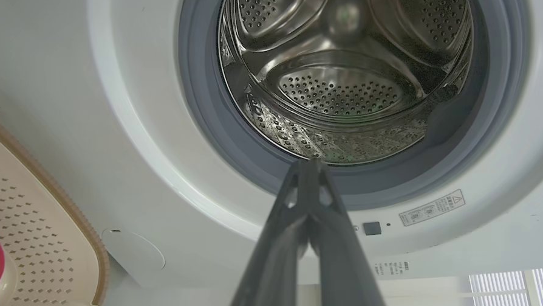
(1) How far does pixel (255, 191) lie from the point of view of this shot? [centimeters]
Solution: ~41.7 cm
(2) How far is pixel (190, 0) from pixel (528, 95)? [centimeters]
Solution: ~33.9 cm
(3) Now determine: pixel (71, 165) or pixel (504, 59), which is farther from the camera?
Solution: pixel (71, 165)
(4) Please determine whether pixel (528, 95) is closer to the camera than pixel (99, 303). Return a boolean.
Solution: true
